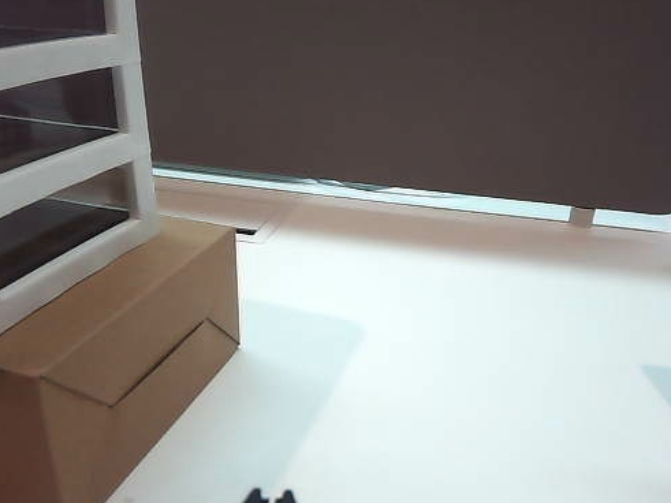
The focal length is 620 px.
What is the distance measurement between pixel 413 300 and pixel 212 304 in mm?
192

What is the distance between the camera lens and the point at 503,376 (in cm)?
41.7

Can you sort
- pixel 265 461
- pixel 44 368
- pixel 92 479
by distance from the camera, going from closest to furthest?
pixel 44 368, pixel 92 479, pixel 265 461

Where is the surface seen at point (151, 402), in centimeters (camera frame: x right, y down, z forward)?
(-9.7, 8.0, 32.6)

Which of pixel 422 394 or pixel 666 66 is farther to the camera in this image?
pixel 666 66

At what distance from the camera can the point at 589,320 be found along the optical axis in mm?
489

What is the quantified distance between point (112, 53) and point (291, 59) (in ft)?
1.22

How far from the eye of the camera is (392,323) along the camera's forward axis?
47.1 cm

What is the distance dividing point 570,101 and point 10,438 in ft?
1.83

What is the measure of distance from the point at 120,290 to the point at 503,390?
246mm

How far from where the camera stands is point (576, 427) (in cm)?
37.3

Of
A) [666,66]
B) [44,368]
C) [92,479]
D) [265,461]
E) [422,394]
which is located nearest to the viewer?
[44,368]

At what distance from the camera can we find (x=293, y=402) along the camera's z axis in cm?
38.0

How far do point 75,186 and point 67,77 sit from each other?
0.184ft

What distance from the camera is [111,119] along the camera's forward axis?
32.5 cm

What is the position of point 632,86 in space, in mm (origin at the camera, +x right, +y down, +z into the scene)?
(281, -156, 599)

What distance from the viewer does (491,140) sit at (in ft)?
2.13

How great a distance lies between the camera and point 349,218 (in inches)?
26.23

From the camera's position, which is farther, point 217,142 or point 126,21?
point 217,142

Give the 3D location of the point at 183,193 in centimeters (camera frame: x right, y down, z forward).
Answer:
(-17.4, -6.6, 71.3)

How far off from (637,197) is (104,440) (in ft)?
1.84

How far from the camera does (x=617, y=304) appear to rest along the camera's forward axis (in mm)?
517
